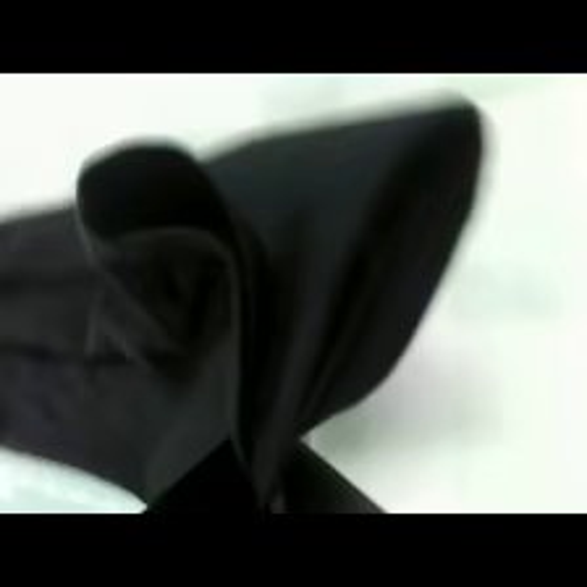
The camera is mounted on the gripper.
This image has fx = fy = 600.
Input: quick q: point (457, 300) farther from cam than point (121, 108)?
Output: No
Input: Find the depth of point (520, 234). (in cm) Leave out the unit.
Output: 21.0
Input: From point (313, 462), how far is point (121, 108), in cm? Leave out the unit.
Output: 23.1
Input: How far is point (533, 268) from me, looking through this camera, in cm? Leave out the unit.
Output: 21.0
